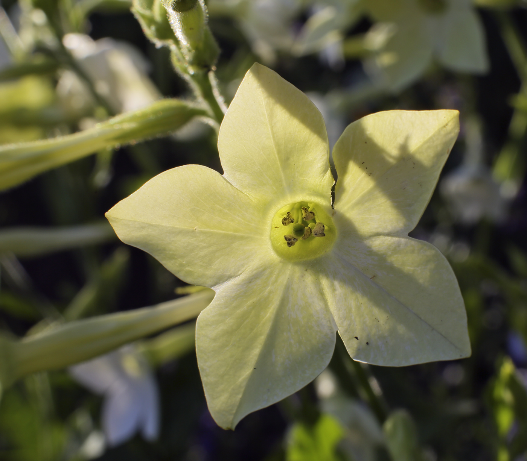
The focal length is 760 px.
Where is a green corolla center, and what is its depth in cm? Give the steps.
Pixel: (302, 231)
Edge pixels: (271, 235), (334, 227)
Apparent span = sqrt((334 - 271)^2 + (235 - 227)^2) = 64 px
True span ≈ 1.1 cm
Depth = focal length * true span / apparent span = 760 * 1.1 / 64 = 13.1 cm
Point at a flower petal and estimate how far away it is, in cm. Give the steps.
Pixel: (262, 340)
Edge pixels: (212, 414), (311, 261)
Apparent span = sqrt((311 - 212)^2 + (414 - 261)^2) = 182 px
True span ≈ 2.7 cm
Depth = focal length * true span / apparent span = 760 * 2.7 / 182 = 11.3 cm
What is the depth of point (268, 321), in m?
0.115
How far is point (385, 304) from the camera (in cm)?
11.2
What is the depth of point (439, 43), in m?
0.182
